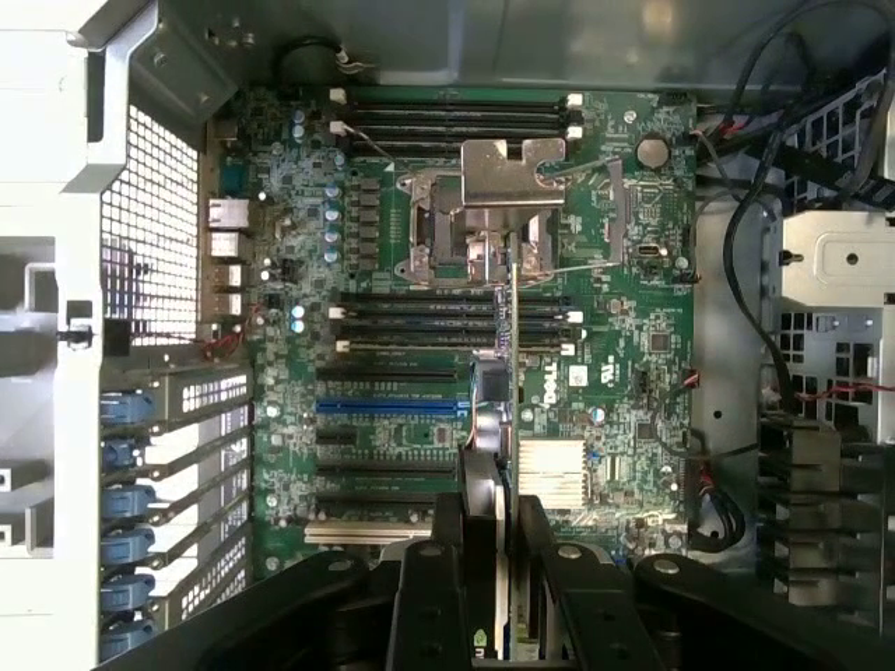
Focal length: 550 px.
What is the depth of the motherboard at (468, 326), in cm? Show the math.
Physical size ≈ 28.7 cm
Endpoints: (246, 333), (690, 321)
Size in pixels = √((690 − 246)² + (333 − 321)²) = 444 px
Depth = focal length × physical size / size in pixels = 550 × 28.7 / 444 = 35.6 cm
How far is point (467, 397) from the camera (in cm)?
35.0
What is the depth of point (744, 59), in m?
0.31
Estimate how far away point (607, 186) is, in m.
0.35
